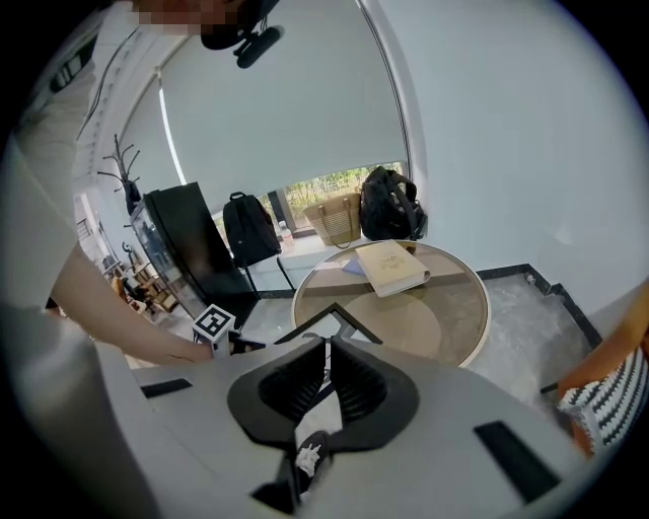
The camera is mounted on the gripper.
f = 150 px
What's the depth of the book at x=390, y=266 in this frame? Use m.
roughly 0.464 m
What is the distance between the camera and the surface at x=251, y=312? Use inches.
roughly 50.2 in
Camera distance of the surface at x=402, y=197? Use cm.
roughly 64.4 cm
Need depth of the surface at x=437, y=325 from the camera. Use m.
roughly 0.324 m
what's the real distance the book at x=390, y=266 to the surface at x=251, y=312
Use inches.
roughly 50.8 in
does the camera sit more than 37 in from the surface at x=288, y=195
yes
